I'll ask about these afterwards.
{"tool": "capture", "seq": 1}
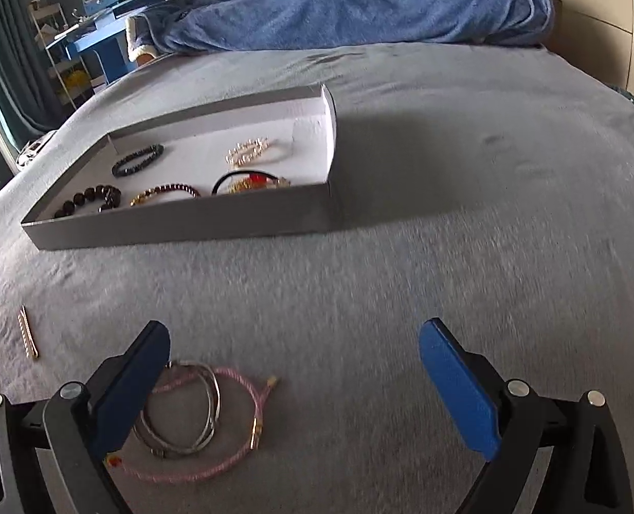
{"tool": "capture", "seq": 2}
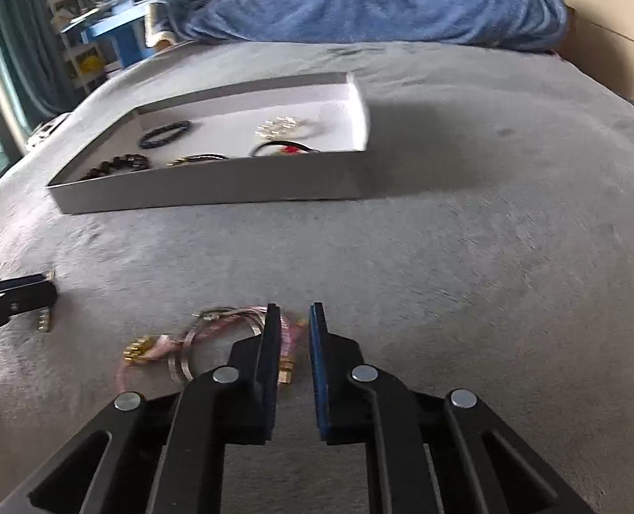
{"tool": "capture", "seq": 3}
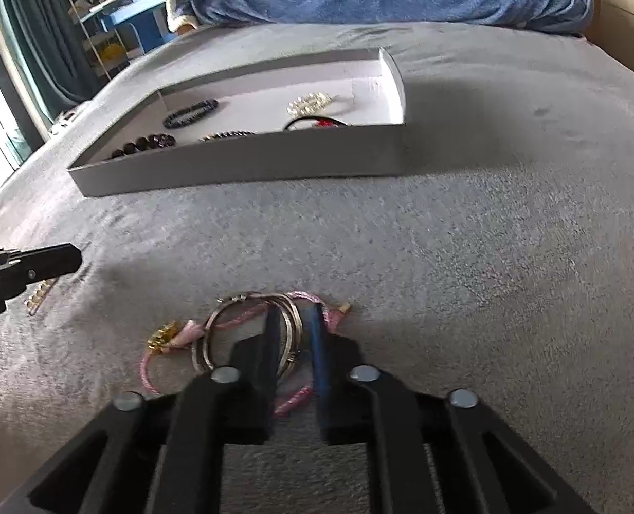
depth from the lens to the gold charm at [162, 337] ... 13.3 centimeters
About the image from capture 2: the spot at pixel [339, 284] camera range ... 16.4 centimeters
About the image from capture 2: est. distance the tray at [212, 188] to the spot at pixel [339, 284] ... 11.4 centimeters
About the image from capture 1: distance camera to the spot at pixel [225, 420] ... 12.3 centimeters
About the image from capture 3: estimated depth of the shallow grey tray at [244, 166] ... 20.0 centimeters
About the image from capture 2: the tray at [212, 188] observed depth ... 21.0 centimeters
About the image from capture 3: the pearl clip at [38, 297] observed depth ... 16.8 centimeters
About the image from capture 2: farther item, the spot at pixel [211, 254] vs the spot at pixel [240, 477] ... The spot at pixel [211, 254]
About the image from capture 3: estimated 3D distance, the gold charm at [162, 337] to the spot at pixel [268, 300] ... 5.4 centimeters
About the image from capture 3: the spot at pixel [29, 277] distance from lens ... 13.0 centimeters
